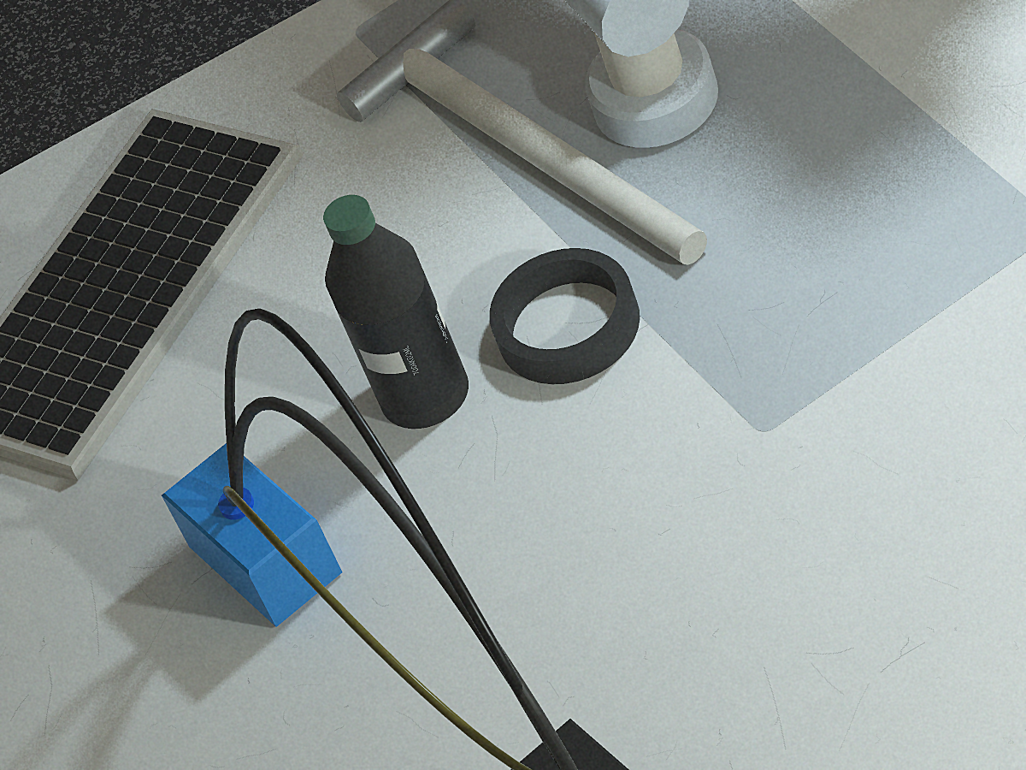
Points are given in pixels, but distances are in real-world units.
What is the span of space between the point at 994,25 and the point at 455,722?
73.0 centimetres

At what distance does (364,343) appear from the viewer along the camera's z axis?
227.9 centimetres

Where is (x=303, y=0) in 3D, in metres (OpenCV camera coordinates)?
(-0.230, -0.423, 3.946)

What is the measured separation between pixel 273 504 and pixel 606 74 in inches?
16.15

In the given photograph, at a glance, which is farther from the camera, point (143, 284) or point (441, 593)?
point (143, 284)

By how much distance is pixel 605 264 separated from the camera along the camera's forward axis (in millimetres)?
2355

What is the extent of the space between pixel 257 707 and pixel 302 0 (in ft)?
5.997

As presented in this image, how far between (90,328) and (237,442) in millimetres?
265

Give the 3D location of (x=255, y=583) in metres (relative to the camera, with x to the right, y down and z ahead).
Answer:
(-0.160, 0.124, 2.229)

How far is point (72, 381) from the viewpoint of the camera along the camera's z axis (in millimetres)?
2422

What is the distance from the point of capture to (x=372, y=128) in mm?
2526

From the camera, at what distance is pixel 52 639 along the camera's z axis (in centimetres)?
230.6

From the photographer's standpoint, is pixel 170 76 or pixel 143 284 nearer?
pixel 143 284

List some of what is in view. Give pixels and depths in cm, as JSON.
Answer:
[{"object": "bottle", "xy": [392, 318], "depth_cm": 225.8}, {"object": "hammer", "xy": [511, 129], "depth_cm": 245.6}]

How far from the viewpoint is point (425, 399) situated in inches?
91.26

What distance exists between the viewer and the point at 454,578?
1912mm

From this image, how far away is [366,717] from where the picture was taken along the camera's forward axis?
220.3 cm

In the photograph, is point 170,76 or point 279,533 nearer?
point 279,533
